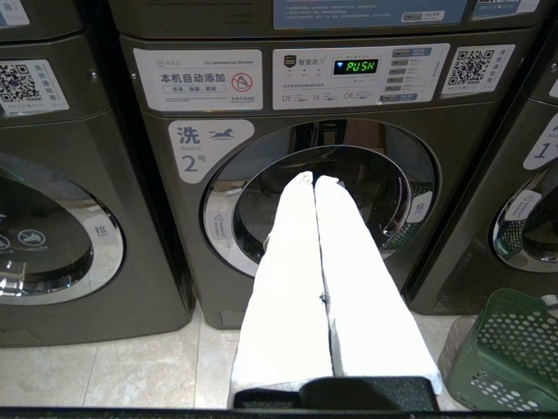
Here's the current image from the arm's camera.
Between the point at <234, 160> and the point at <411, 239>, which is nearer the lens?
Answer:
The point at <234, 160>
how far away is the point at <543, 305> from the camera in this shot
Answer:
Roughly 103.1 cm
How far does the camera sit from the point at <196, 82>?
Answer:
Roughly 60.4 cm
